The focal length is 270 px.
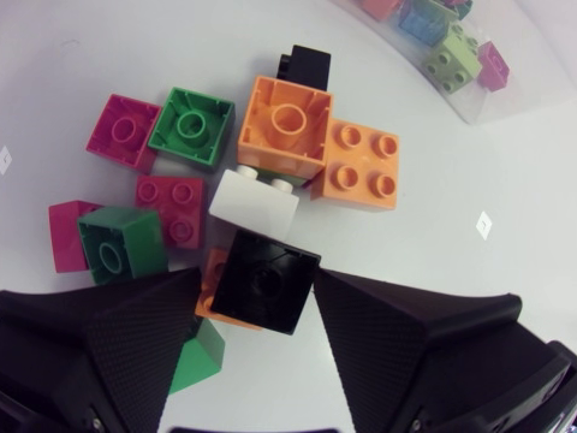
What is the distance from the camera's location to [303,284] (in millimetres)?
105

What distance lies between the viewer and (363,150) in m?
0.102

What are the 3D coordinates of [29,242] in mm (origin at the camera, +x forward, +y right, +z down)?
(112, -159, 19)

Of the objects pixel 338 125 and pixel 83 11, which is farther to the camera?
pixel 83 11

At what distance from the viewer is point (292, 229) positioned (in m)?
0.139

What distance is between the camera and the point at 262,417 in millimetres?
131

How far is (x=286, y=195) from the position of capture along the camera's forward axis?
0.351ft

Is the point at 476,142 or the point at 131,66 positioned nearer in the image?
the point at 131,66

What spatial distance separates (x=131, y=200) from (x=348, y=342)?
12.1 centimetres

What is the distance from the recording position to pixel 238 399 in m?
0.129

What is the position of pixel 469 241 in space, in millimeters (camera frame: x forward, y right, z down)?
(159, 126, 18)

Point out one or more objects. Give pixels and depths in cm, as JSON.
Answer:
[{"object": "white brick", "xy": [254, 203], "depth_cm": 10.5}, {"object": "green brick", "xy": [194, 129], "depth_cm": 12.2}, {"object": "black brick", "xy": [268, 279], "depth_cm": 10.4}]

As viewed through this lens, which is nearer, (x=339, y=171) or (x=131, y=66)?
(x=339, y=171)

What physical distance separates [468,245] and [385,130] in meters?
0.098

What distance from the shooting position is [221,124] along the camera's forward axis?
12.3 cm

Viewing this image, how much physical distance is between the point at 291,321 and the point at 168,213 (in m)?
0.069

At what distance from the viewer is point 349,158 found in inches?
3.97

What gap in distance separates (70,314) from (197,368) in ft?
0.237
